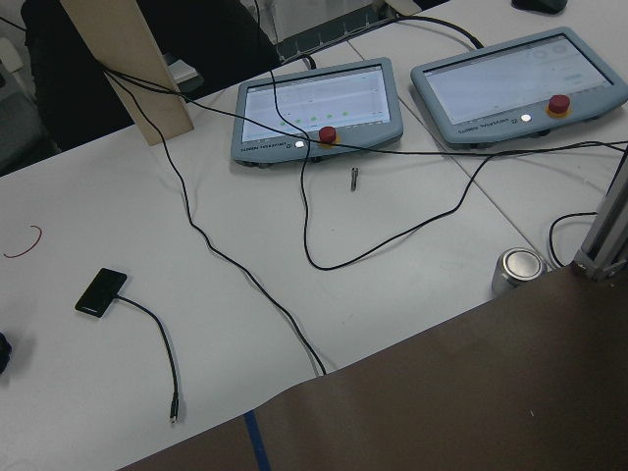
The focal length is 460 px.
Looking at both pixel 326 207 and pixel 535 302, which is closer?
pixel 535 302

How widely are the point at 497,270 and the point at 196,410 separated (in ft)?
1.35

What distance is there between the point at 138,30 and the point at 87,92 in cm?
29.0

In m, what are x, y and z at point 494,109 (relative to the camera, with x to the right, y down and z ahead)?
(0.291, -0.207, 0.738)

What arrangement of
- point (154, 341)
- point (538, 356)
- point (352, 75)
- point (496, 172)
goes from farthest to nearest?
1. point (352, 75)
2. point (496, 172)
3. point (154, 341)
4. point (538, 356)

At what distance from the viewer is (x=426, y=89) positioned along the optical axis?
79.5 centimetres

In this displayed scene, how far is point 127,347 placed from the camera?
2.081 ft

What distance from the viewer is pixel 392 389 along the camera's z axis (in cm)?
43.6

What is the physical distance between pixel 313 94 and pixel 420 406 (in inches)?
23.74

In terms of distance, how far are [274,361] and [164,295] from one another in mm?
206

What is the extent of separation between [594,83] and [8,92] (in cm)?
197.7

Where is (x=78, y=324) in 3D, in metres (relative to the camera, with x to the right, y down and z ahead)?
(-0.348, 0.128, 0.672)

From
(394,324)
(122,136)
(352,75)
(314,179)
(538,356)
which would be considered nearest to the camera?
(538,356)

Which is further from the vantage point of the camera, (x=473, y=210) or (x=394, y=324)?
(x=473, y=210)

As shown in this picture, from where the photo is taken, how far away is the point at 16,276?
0.75 metres

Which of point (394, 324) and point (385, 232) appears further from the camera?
point (385, 232)

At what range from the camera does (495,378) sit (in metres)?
0.43

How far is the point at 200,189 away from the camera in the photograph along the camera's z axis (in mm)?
793

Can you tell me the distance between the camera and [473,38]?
883 millimetres

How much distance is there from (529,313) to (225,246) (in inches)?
17.35

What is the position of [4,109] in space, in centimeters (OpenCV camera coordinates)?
(-116.8, -48.3, 171.0)

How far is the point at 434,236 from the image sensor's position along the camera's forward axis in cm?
65.4

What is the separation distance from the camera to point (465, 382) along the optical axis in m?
0.43
